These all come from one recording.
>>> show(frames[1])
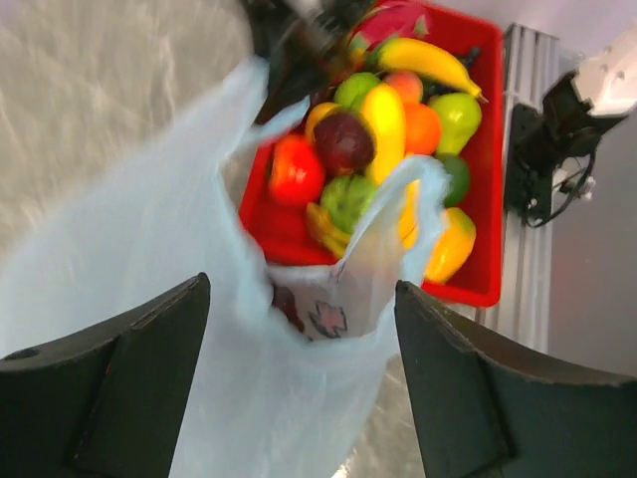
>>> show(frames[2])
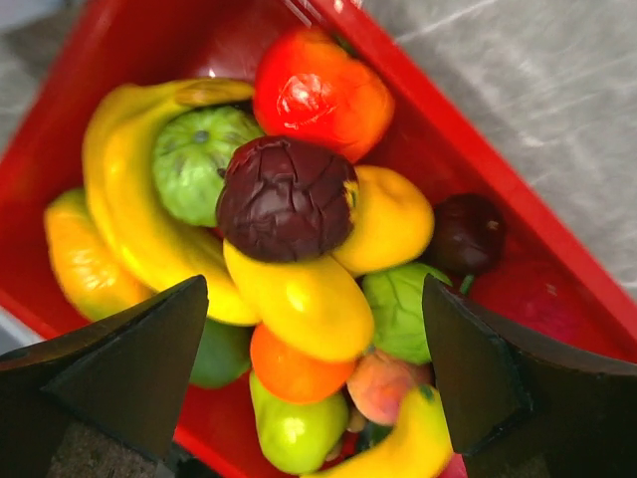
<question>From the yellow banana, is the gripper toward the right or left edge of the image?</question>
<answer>Right.</answer>
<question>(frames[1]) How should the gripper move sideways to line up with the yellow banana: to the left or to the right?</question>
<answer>Right.</answer>
